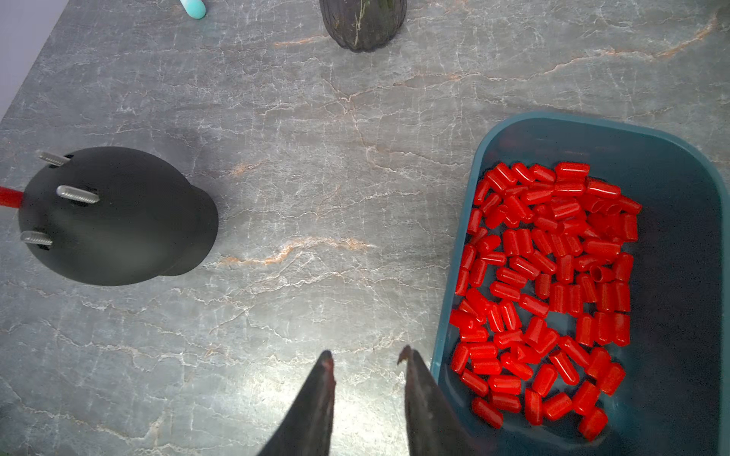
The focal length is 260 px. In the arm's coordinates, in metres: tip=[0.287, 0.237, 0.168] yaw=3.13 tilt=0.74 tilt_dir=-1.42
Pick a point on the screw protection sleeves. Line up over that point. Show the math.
Screw protection sleeves: pixel (545, 284)
Spot straight below the gripper: (391, 325)
Gap right in the picture ~ 0.133 m
Gap up in the picture ~ 0.036 m
Picture right, in the arm's axes = (cos(yaw), sin(yaw)) = (cos(3.13), sin(3.13)) = (-1.000, 0.012)
Picture up, in the arm's axes = (-sin(yaw), cos(yaw)) = (-0.012, -1.000)
Move = gap right * picture right + gap up * picture up = 0.133 * (-1.000, 0.012) + 0.036 * (-0.012, -1.000) = (-0.133, -0.034) m
Goal = tip + move = (0.287, 0.237) + (-0.133, -0.034) = (0.154, 0.203) m
Length of the move = sqrt((-0.133)**2 + (-0.034)**2) = 0.137 m
Already lined up (within 0.02 m)? 0.137 >= 0.02, so no
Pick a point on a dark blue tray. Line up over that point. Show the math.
Dark blue tray: pixel (553, 119)
Spot straight below the gripper: (391, 325)
Gap right in the picture ~ 0.130 m
Gap up in the picture ~ 0.149 m
Picture right, in the arm's axes = (cos(yaw), sin(yaw)) = (cos(3.13), sin(3.13)) = (-1.000, 0.012)
Picture up, in the arm's axes = (-sin(yaw), cos(yaw)) = (-0.012, -1.000)
Move = gap right * picture right + gap up * picture up = 0.130 * (-1.000, 0.012) + 0.149 * (-0.012, -1.000) = (-0.132, -0.147) m
Goal = tip + move = (0.287, 0.237) + (-0.132, -0.147) = (0.155, 0.090) m
Length of the move = sqrt((-0.132)**2 + (-0.147)**2) = 0.198 m
Already lined up (within 0.02 m)? 0.198 >= 0.02, so no
